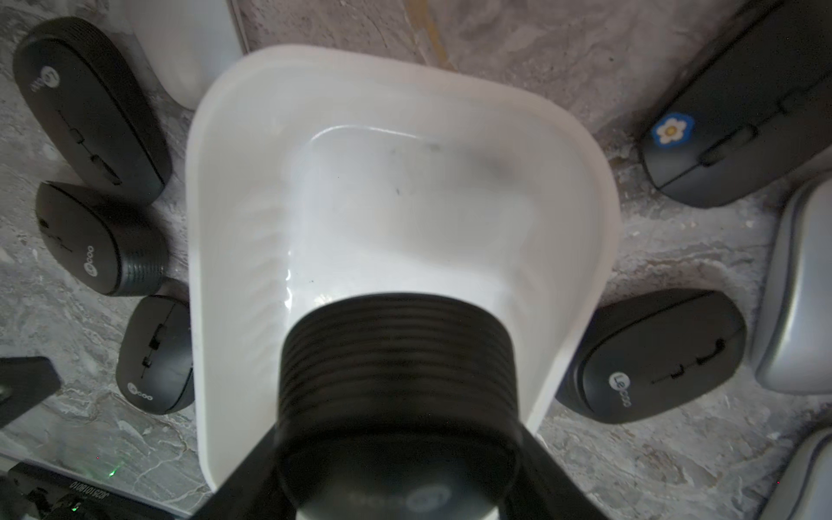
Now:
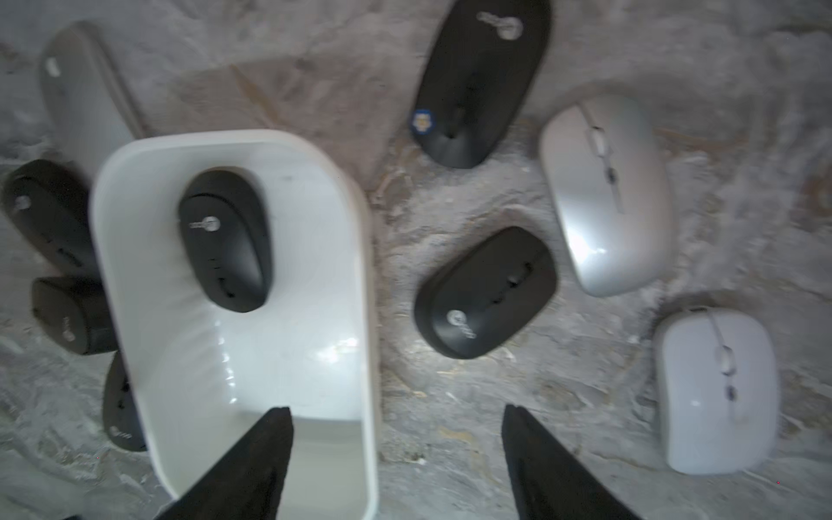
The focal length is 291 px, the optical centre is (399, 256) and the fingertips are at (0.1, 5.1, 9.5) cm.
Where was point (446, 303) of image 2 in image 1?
[610, 362]
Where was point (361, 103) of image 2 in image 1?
[571, 75]
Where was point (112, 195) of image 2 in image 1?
[227, 112]
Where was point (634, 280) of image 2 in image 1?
[819, 387]
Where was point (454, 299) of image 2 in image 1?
[622, 359]
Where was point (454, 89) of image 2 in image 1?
[757, 103]
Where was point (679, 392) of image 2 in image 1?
out of view
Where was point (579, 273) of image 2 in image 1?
[773, 364]
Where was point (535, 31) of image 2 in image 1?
out of view
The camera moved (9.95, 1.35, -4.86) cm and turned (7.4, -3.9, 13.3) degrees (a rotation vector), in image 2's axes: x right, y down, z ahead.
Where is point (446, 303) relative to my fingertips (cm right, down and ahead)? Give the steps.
Match in image 1: (610, 362)
Lens distortion: small
With the camera's turn undone = (610, 362) rotated by (-7.4, 3.9, -13.3) degrees = (679, 353)
Parallax in x = 679 − 446 = 233 px
Pixels from centre = 679 − 399 = 280 px
Depth = (focal length × move right − pixels from centre × move ahead) / parallax = (291 × 9.95 − 280 × (-4.86)) / 233 = (2895.45 − (-1360.8)) / 233 = 4256.25 / 233 = 18.3 cm
Right of the camera ≈ 2.9 cm
Down from the camera ≈ 2.8 cm
Offset = (right, down, depth) − fingertips = (2.9, 2.8, 18.3) − (0.1, 5.1, 9.5) = (2.8, -2.3, 8.8) cm
Would the fingertips close on that exact spot? no
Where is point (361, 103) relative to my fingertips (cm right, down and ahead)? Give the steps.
Match in image 1: (571, 75)
Lens distortion: small
With the camera's turn undone = (571, 75) rotated by (-7.4, 3.9, -13.3) degrees = (543, 83)
Parallax in x = 543 − 361 = 182 px
Pixels from centre = 543 − 399 = 144 px
Depth = (focal length × move right − pixels from centre × move ahead) / parallax = (291 × 9.95 − 144 × (-4.86)) / 182 = (2895.45 − (-699.84)) / 182 = 3595.29 / 182 = 19.8 cm
Right of the camera ≈ -2.6 cm
Down from the camera ≈ -9.7 cm
Offset = (right, down, depth) − fingertips = (-2.6, -9.7, 19.8) − (0.1, 5.1, 9.5) = (-2.7, -14.8, 10.3) cm
Would the fingertips close on that exact spot? no
